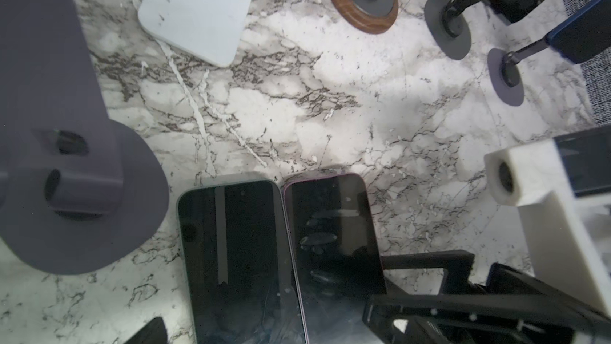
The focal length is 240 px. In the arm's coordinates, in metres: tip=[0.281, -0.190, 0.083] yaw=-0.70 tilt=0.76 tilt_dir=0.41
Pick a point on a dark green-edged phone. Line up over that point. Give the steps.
Dark green-edged phone: pixel (242, 271)
Going straight down, the gripper lands at: (239, 298)
Offset right in the image ~ 0.001 m
Offset up in the image ~ 0.016 m
Image right, in the arm's axes = (cos(yaw), sin(yaw)) = (cos(-0.70), sin(-0.70)) = (0.765, -0.644)
Image up, in the arm's axes = (-sin(yaw), cos(yaw)) = (0.644, 0.765)
Move = offset right * image right + offset up * image up = 0.001 * (0.765, -0.644) + 0.016 * (0.644, 0.765) = (0.011, 0.012) m
Goal = tip + move = (0.281, -0.190) + (0.011, 0.012) = (0.292, -0.178) m
Length of the move = sqrt(0.011**2 + 0.012**2) = 0.016 m
Lined up to begin with (within 0.02 m)? 0.016 < 0.02, so yes
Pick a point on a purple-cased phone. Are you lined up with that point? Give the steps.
Purple-cased phone: pixel (337, 271)
Going straight down, the gripper lands at: (239, 298)
Offset right in the image ~ 0.074 m
Offset up in the image ~ 0.013 m
Image right, in the arm's axes = (cos(yaw), sin(yaw)) = (cos(-0.70), sin(-0.70)) = (0.765, -0.644)
Image up, in the arm's axes = (-sin(yaw), cos(yaw)) = (0.644, 0.765)
Move = offset right * image right + offset up * image up = 0.074 * (0.765, -0.644) + 0.013 * (0.644, 0.765) = (0.065, -0.038) m
Goal = tip + move = (0.281, -0.190) + (0.065, -0.038) = (0.346, -0.228) m
Length of the move = sqrt(0.065**2 + (-0.038)**2) = 0.075 m
Lined up (within 0.02 m)? 0.075 >= 0.02, so no
